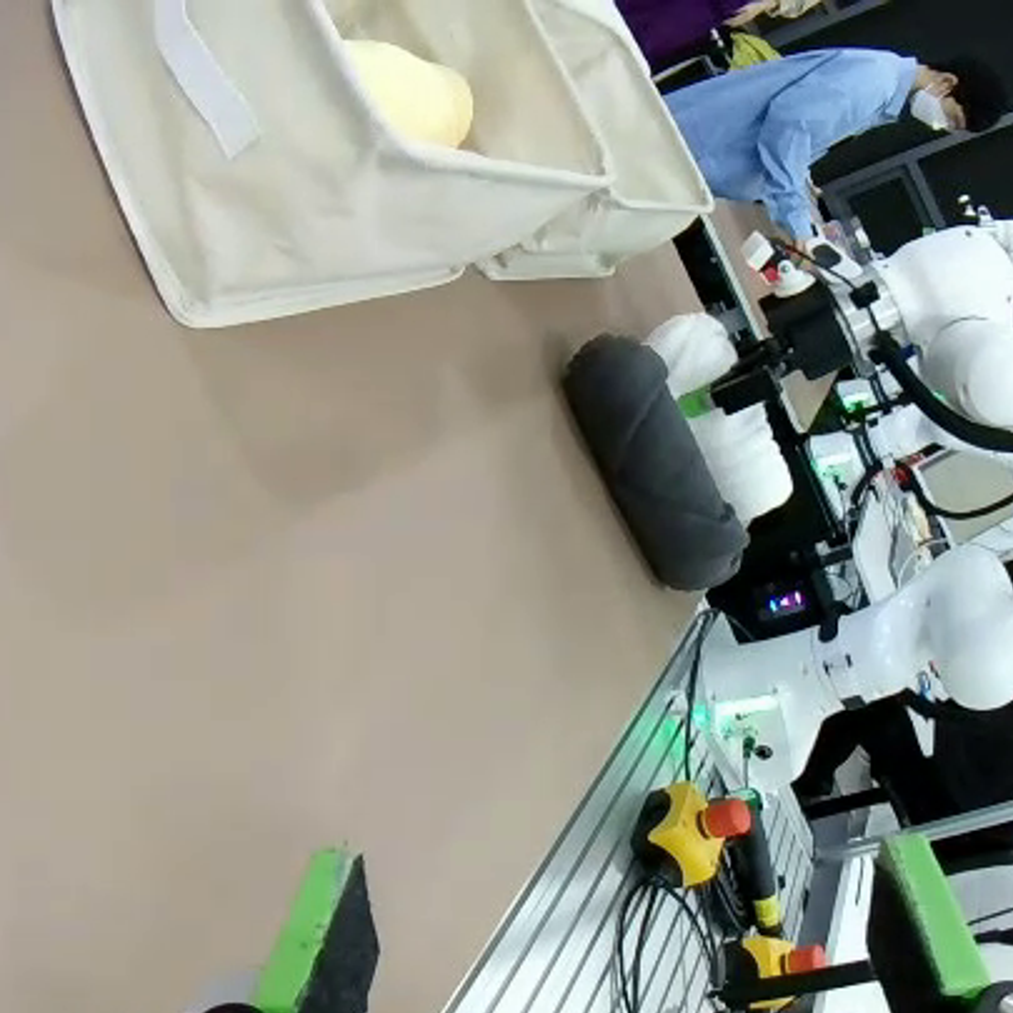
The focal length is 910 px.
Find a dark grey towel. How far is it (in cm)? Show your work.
Location: (691, 539)
Edges: (595, 342), (713, 585)
Apparent size = sqrt((713 - 595)^2 + (585 - 342)^2) = 270 px
True size ≈ 21.0 cm
Depth = focal length * true size / apparent size = 910 * 21.0 / 270 = 70.8 cm
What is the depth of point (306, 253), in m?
0.368
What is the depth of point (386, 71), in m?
0.442
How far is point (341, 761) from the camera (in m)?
0.382
